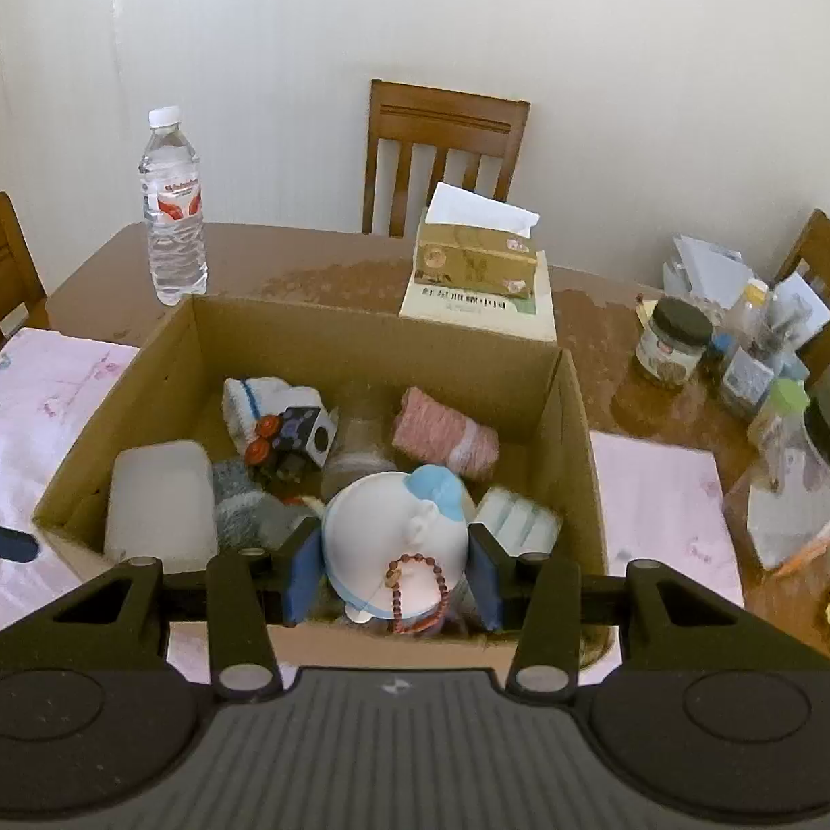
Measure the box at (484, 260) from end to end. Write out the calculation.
True size ≈ 13.1 cm
Edge pixels: (416, 250), (537, 268)
Size in pixels = √((537 − 416)² + (268 − 250)²) = 122 px
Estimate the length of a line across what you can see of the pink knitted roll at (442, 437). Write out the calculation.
True size ≈ 7.5 cm
Edge pixels: (399, 414), (494, 465)
Size in pixels = √((494 − 399)² + (465 − 414)²) = 108 px
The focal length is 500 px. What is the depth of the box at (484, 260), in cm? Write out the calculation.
Distance from the camera = focal length × true size ÷ size in pixels = 500 × 13.1 ÷ 122 = 53.7 cm
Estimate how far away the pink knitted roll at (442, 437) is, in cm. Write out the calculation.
Distance from the camera = focal length × true size ÷ size in pixels = 500 × 7.5 ÷ 108 = 34.7 cm
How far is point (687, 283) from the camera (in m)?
1.021
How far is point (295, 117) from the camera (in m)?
1.115
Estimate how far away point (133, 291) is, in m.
0.535
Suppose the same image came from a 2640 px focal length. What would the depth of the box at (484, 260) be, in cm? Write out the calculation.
Distance from the camera = focal length × true size ÷ size in pixels = 2640 × 13.1 ÷ 122 = 283.5 cm
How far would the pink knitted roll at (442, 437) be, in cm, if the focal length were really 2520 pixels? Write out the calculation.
Distance from the camera = focal length × true size ÷ size in pixels = 2520 × 7.5 ÷ 108 = 175.0 cm
